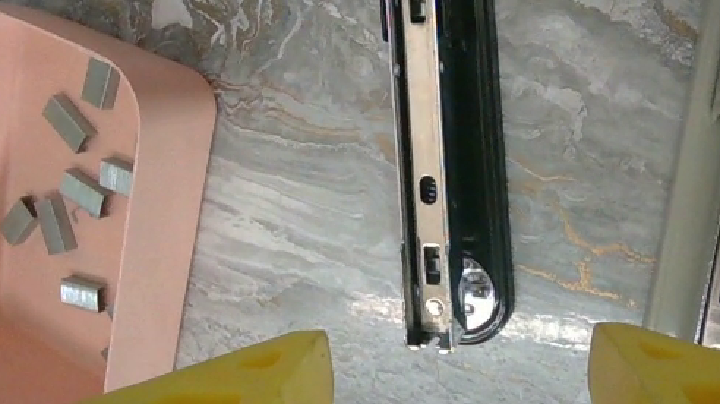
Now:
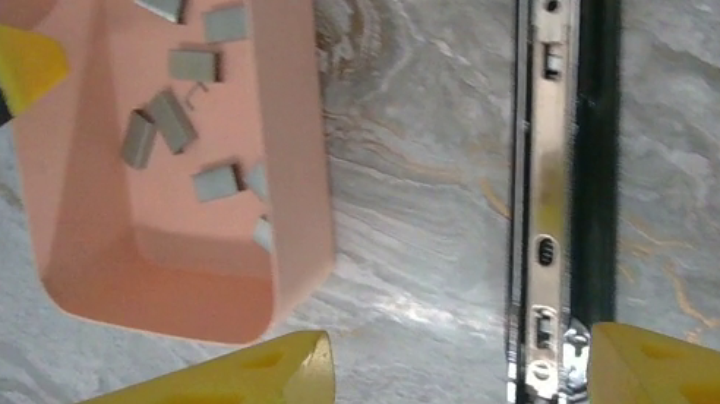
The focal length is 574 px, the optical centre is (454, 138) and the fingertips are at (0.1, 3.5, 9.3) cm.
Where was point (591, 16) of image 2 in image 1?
out of view
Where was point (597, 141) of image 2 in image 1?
[475, 83]
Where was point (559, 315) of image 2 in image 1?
[445, 250]
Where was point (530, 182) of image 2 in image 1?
[409, 125]
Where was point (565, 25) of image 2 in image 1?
out of view
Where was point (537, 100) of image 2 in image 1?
[408, 45]
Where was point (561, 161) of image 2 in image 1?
[433, 101]
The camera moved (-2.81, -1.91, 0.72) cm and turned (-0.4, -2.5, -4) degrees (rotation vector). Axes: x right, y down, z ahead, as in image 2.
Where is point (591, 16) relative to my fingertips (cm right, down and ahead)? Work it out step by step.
Same point in image 1: out of view, so can't triangulate
Depth by eye ≈ 16.1 cm
Right of the camera = (x − centre x) × depth / focal length = (591 − 454) × 16.1 / 574 = 3.8 cm
Down from the camera = (y − centre y) × depth / focal length = (16 − 138) × 16.1 / 574 = -3.4 cm
Offset = (right, down, depth) − fingertips = (3.8, -3.4, 16.1) − (0.1, 3.5, 9.3) = (3.7, -6.9, 6.8) cm
Would the fingertips close on that exact spot? no
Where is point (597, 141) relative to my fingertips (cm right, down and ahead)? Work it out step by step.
Same point in image 1: (475, 83)
Lens distortion: small
With the camera's turn undone = (475, 83) rotated by (0.4, 2.5, 4) degrees = (504, 81)
Parallax in x = 504 − 597 = -93 px
Pixels from centre = 504 − 454 = 50 px
Depth = (focal length × move right − pixels from centre × move ahead) / parallax = (574 × (-2.81) − 50 × 0.72) / (-93) = (-1612.94 − 36) / (-93) = -1648.94 / (-93) = 17.7 cm
Right of the camera = (x − centre x) × depth / focal length = (597 − 454) × 17.7 / 574 = 4.4 cm
Down from the camera = (y − centre y) × depth / focal length = (141 − 138) × 17.7 / 574 = 0.1 cm
Offset = (right, down, depth) − fingertips = (4.4, 0.1, 17.7) − (0.1, 3.5, 9.3) = (4.3, -3.4, 8.4) cm
Would the fingertips close on that exact spot? no
